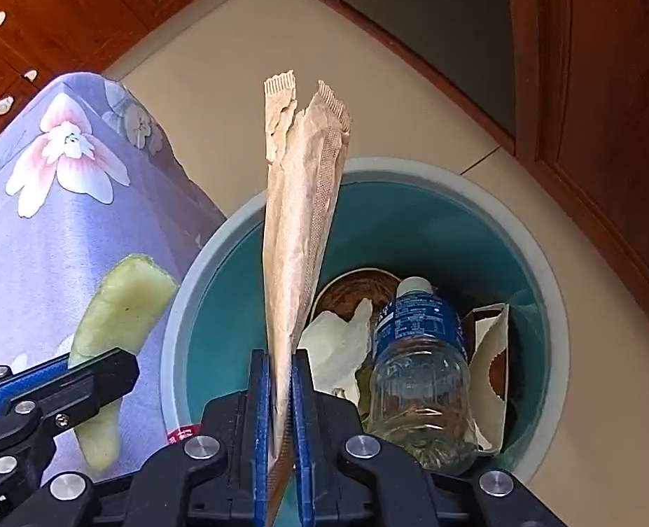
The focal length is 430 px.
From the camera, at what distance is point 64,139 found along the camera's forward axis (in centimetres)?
32.2

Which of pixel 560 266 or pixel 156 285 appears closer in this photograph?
pixel 156 285

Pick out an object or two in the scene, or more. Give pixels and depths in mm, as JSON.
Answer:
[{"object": "flat brown paper bag", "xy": [299, 197], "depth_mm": 126}]

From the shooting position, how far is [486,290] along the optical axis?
282mm

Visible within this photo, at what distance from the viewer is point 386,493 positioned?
6.6cm

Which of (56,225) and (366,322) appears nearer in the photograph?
(56,225)

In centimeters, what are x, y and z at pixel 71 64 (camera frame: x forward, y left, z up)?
(111.0, 80.3, 65.3)

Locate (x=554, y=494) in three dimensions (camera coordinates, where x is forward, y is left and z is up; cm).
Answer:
(48.4, -33.5, -32.3)

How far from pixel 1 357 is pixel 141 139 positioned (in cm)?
36.4

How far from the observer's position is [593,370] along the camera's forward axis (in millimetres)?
521

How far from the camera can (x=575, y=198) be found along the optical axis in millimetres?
499

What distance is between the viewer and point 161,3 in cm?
111.9

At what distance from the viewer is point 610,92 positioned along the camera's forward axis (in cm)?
31.2

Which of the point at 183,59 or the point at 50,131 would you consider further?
the point at 183,59

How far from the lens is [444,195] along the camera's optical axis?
238mm

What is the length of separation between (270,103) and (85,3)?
1.315 m

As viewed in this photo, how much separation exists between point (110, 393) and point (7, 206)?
30.3cm

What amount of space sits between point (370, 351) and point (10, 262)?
0.959 feet
